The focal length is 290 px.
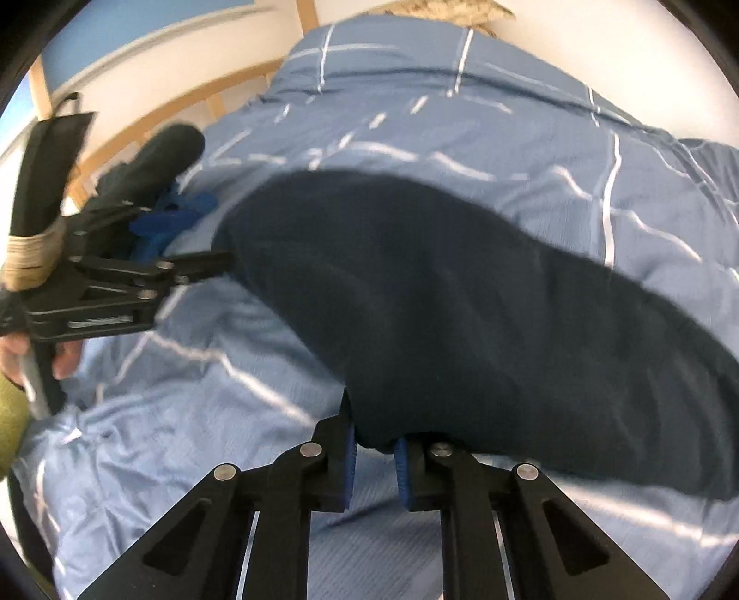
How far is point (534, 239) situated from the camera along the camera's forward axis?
6.83 inches

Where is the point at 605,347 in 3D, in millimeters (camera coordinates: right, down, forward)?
(128, 16, 118)

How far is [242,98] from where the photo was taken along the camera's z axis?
76.7cm

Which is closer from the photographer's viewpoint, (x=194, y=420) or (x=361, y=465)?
(x=361, y=465)

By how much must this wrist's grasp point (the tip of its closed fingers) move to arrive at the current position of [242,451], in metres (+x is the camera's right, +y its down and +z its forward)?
(-0.075, 0.039, 0.007)

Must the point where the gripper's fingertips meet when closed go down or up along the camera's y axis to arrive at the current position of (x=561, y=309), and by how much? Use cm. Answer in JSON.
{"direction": "up", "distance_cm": 4.1}

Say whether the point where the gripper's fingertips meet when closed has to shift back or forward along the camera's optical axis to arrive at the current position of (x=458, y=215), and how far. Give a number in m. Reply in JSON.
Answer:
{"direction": "forward", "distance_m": 0.043}

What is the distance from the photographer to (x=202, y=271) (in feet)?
0.474

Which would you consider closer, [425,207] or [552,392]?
[552,392]

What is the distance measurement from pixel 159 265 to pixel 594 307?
24.9 cm

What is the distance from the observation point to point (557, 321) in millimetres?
128

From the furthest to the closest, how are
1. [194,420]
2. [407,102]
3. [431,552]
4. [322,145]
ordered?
[407,102] > [322,145] > [194,420] > [431,552]

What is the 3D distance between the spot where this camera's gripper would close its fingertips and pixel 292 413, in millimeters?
53

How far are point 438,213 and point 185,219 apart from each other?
18.9 cm

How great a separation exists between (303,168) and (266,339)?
21.9 centimetres

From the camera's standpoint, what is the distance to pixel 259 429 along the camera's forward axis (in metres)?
0.144

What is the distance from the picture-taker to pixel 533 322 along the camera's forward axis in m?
0.125

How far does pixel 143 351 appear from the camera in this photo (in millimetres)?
186

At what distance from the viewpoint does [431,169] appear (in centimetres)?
25.6

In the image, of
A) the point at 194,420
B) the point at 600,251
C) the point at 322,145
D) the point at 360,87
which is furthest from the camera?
the point at 360,87

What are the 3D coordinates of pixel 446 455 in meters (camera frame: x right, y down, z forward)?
(0.021, 0.039, 0.073)

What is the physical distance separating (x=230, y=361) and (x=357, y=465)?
0.107m

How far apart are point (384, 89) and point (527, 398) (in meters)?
0.643

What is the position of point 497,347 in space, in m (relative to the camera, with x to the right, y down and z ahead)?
(0.054, 0.013, 0.116)

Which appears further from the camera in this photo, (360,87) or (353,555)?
(360,87)

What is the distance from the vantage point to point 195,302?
20.8cm
